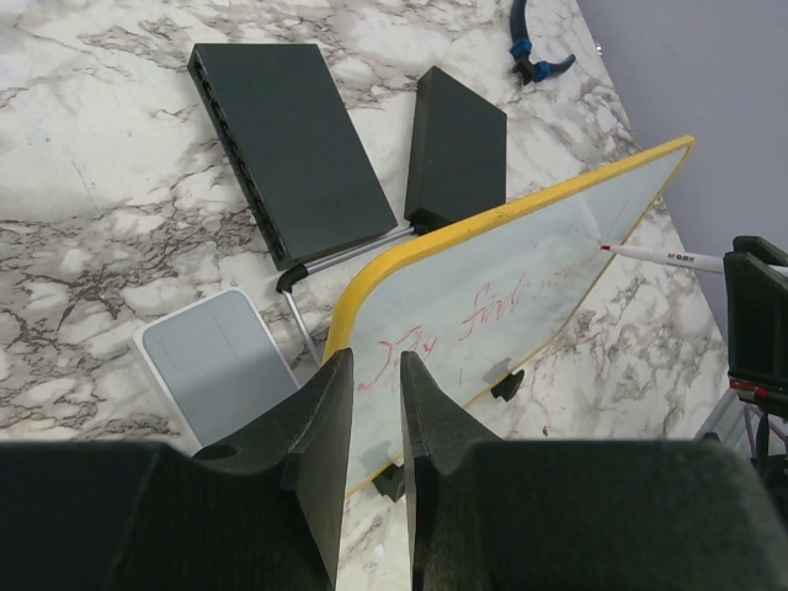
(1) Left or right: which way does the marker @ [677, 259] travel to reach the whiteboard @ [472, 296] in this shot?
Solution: left
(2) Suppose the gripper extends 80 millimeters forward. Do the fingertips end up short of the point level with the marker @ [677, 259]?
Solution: yes
